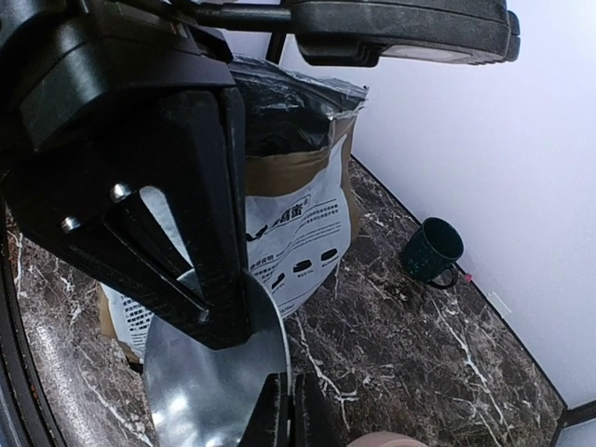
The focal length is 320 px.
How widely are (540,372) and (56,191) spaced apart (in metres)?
0.77

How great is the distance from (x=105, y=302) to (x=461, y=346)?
532 millimetres

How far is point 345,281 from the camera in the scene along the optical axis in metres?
0.50

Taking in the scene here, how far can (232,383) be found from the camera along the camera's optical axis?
0.12m

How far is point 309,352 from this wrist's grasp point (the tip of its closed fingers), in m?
0.34

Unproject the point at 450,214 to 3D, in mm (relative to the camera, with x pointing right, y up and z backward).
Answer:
(330, 20, -600)

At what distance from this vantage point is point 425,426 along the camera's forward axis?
36.9 cm

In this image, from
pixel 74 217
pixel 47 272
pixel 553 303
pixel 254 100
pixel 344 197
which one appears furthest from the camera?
pixel 553 303

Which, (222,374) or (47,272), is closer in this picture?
(222,374)

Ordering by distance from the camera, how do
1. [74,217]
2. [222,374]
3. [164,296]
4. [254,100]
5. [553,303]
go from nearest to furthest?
[74,217] → [164,296] → [222,374] → [254,100] → [553,303]

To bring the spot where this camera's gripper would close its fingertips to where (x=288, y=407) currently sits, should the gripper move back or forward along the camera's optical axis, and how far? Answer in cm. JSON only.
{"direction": "back", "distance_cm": 1.8}

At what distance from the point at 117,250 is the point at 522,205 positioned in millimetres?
610

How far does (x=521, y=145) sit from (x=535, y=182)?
2.64 inches

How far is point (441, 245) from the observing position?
53.7cm

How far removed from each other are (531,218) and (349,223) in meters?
0.42

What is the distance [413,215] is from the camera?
2.198 feet

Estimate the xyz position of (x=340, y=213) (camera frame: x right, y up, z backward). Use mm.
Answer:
(45, 9, -281)

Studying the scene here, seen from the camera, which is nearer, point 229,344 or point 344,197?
point 229,344

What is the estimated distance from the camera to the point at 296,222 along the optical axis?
0.22m

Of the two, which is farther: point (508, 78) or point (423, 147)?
point (423, 147)

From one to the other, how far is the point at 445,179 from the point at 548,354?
445mm

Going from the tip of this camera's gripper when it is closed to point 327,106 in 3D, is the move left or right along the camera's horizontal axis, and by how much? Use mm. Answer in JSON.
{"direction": "right", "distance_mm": 28}

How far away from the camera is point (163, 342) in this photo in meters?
0.14

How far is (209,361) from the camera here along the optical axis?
131 millimetres

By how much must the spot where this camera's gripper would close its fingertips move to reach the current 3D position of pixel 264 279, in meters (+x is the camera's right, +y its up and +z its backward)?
(-0.018, 0.013, -0.129)

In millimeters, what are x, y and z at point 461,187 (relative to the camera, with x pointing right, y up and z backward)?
(337, 72, -563)

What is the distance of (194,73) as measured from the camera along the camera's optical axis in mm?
61
